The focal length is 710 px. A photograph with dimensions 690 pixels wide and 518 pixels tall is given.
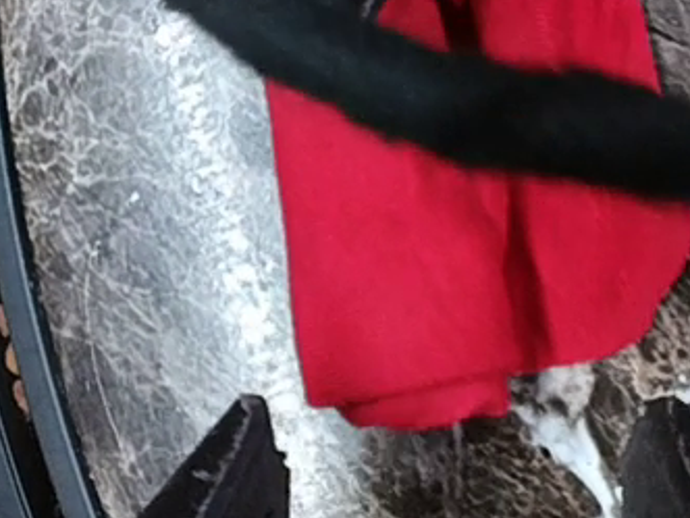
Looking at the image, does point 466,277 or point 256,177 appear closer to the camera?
point 466,277

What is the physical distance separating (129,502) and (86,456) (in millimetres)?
13

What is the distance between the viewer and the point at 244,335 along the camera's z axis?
5.31 inches

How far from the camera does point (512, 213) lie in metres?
0.119

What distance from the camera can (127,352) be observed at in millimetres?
139

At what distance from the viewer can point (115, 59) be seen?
0.144 meters

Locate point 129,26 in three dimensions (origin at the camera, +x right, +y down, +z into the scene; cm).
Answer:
(-4.7, -4.9, 14.3)

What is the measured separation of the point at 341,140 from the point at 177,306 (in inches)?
2.06

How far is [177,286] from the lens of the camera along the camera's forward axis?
0.453 ft

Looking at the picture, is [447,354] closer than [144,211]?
Yes

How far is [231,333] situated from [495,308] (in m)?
0.055

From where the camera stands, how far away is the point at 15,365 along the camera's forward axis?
5.75 inches

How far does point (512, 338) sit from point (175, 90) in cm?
8.3

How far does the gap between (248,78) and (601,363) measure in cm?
8.7

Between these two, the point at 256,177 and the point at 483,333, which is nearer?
the point at 483,333

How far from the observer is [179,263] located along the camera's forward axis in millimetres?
138

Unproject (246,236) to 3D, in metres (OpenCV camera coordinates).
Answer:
(-0.019, -0.004, 0.136)

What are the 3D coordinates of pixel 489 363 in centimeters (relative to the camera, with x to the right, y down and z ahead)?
(2.1, 1.5, 10.2)

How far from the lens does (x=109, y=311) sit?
0.461 feet

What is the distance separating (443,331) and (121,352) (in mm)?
71

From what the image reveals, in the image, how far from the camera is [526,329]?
0.116m
